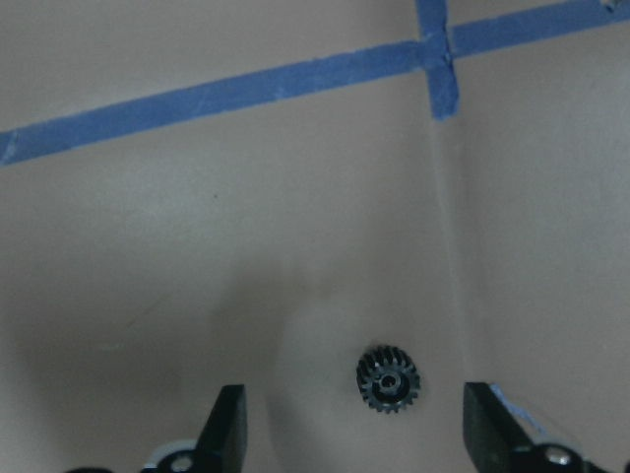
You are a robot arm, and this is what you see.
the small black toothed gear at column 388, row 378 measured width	2.1 cm
